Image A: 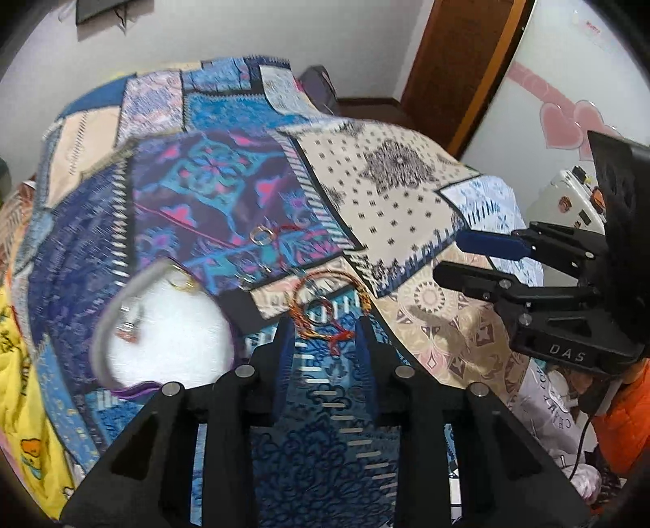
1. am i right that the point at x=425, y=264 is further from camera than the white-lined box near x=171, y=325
Yes.
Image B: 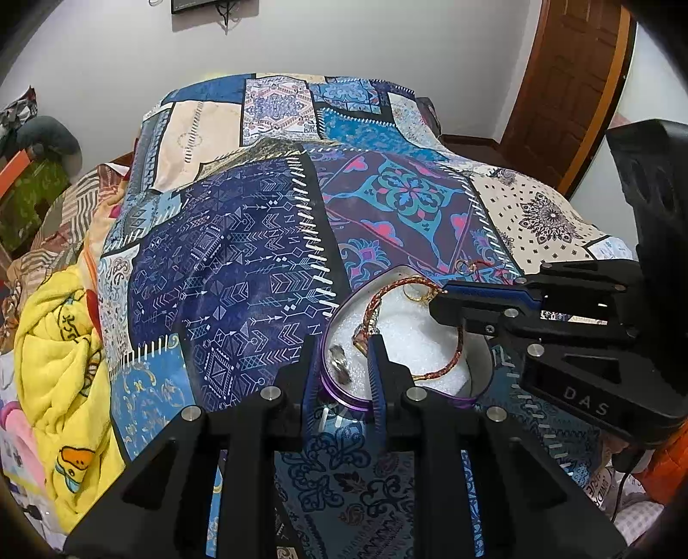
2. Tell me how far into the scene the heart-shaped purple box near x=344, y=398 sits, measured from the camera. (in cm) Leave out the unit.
13.1
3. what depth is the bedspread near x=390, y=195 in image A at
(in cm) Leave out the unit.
26.1
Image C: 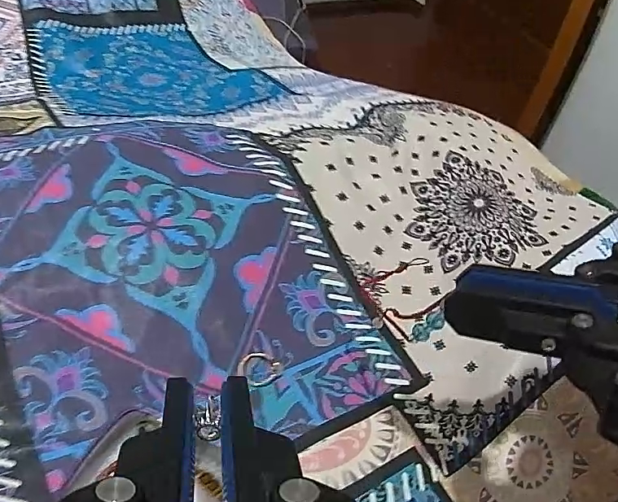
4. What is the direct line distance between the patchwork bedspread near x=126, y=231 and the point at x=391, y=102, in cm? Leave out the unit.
27.7
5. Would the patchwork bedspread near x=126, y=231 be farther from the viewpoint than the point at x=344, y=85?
No.
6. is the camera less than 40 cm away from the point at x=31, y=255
Yes.
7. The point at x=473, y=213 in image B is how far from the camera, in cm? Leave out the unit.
27.6
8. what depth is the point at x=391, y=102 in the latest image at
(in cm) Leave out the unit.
43.5
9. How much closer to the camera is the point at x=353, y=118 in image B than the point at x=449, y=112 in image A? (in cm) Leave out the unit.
90.3
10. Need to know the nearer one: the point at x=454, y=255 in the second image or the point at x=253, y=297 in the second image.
point at x=253, y=297 in the second image
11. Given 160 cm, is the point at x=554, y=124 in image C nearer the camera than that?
Yes.
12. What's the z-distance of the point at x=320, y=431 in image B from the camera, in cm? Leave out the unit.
13.2
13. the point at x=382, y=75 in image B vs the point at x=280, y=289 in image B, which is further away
point at x=382, y=75 in image B
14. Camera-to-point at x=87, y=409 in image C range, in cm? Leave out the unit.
20.5
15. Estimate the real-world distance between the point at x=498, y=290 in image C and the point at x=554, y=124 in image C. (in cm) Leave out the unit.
125.6
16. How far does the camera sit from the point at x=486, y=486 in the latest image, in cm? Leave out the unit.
22.9
